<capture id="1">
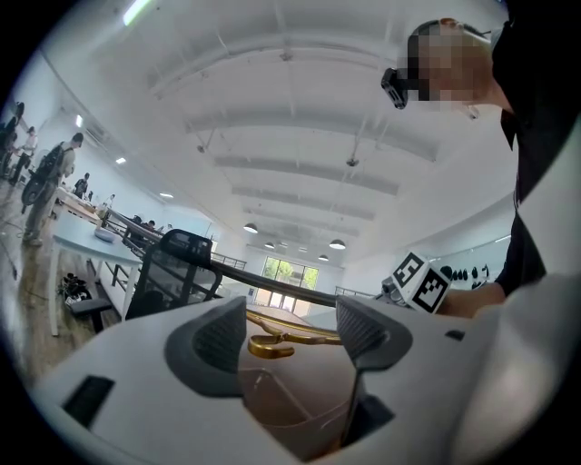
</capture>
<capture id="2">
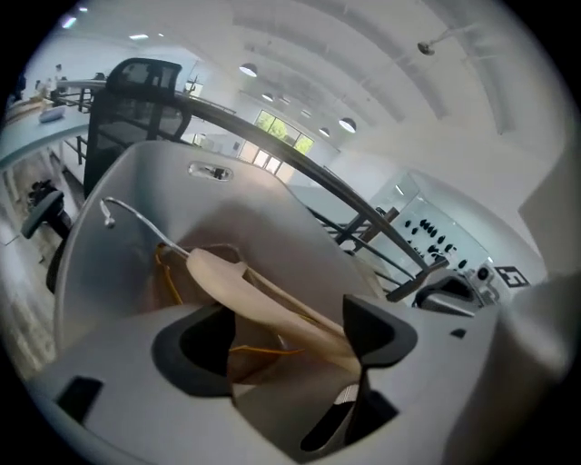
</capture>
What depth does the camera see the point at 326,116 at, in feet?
15.0

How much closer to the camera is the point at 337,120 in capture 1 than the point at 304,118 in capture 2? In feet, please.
9.4

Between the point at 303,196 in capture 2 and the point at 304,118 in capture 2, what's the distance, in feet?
16.2

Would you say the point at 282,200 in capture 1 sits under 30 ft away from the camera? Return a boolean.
true

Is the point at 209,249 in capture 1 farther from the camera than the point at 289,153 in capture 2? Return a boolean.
true

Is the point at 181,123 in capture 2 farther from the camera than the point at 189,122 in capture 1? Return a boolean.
false

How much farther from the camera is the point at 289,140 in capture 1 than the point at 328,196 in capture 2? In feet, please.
1.4

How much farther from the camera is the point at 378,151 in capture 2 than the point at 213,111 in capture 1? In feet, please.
4.3

